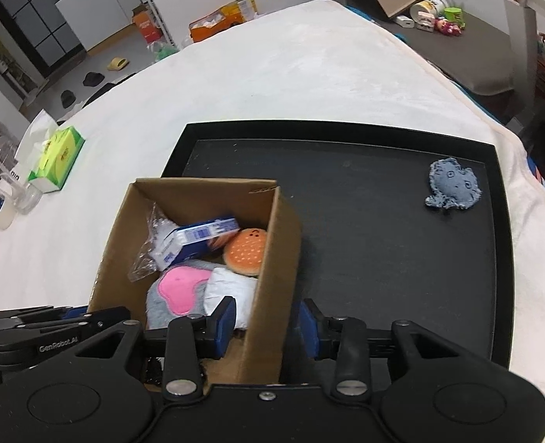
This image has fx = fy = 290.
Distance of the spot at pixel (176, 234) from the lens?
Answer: approximately 23.6 cm
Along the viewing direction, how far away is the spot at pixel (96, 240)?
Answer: approximately 38.5 cm
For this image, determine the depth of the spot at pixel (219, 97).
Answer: approximately 47.4 cm
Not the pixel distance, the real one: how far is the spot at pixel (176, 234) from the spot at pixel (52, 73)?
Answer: approximately 356.2 cm
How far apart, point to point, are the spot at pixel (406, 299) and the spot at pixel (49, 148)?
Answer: approximately 68.2 cm
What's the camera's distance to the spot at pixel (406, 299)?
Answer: approximately 26.1 cm
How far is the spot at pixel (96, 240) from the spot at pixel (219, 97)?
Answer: approximately 31.6 cm
